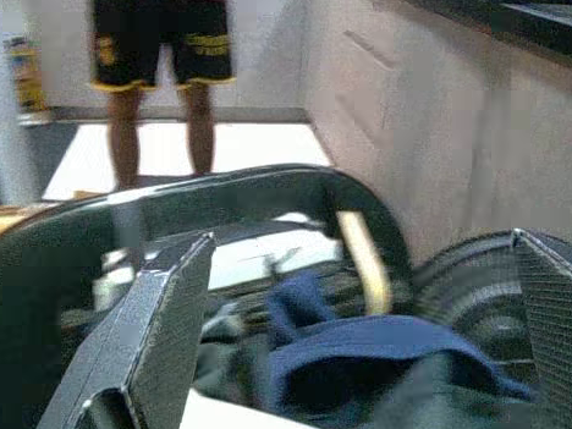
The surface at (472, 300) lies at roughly 61.3 centimeters from the camera.
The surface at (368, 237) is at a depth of 43.6 centimeters.
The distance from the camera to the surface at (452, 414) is 18.0 centimeters.
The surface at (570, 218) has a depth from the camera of 70.9 centimeters.
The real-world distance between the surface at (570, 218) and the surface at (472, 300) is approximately 23.1 centimeters.
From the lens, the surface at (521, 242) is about 10.2 centimeters away.
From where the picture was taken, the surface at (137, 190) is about 36.6 centimeters away.
